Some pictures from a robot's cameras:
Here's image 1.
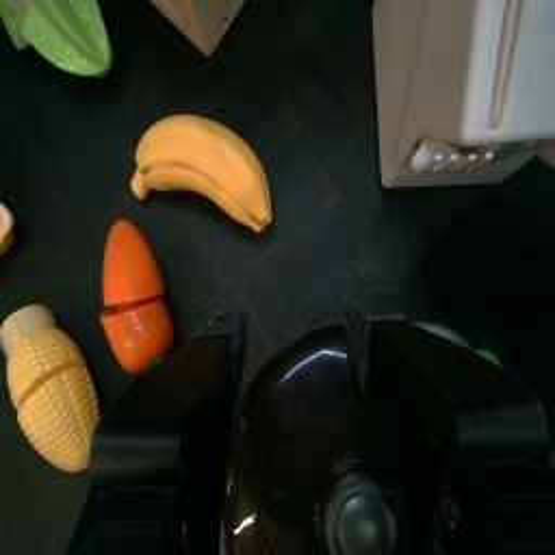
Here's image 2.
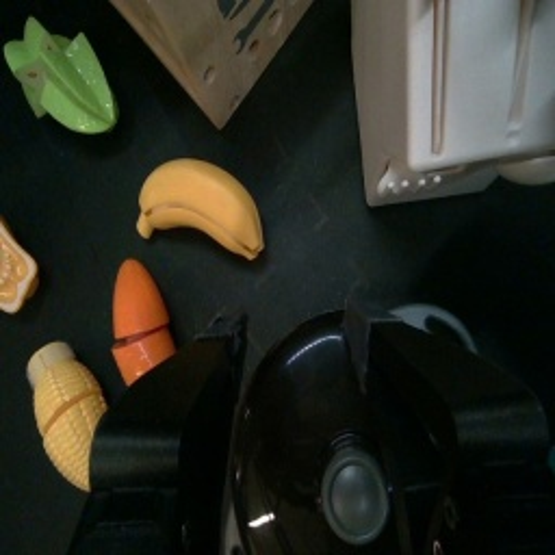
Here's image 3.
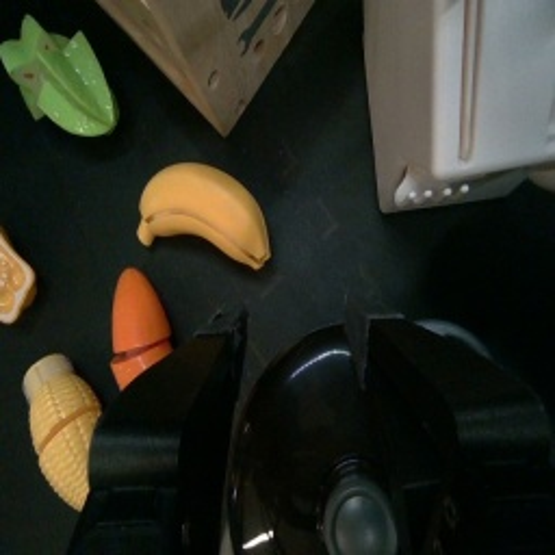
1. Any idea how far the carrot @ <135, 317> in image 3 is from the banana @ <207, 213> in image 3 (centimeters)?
6.2 centimetres
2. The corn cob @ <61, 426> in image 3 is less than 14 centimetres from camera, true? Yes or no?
No.
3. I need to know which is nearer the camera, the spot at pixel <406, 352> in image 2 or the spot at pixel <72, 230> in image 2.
The spot at pixel <406, 352> in image 2.
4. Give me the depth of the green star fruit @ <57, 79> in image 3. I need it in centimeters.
21.9 centimetres from the camera.
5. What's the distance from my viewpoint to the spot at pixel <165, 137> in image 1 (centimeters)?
19.5 centimetres.
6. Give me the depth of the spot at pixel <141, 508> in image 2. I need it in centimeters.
6.8 centimetres, roughly.
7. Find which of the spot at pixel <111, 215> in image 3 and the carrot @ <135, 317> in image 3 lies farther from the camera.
That's the spot at pixel <111, 215> in image 3.
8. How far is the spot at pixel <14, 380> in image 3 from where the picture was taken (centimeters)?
Around 23.7 centimetres.
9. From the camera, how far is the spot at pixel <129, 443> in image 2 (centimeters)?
Roughly 7.0 centimetres from the viewpoint.
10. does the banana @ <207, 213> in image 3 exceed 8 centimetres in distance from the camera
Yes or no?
Yes.
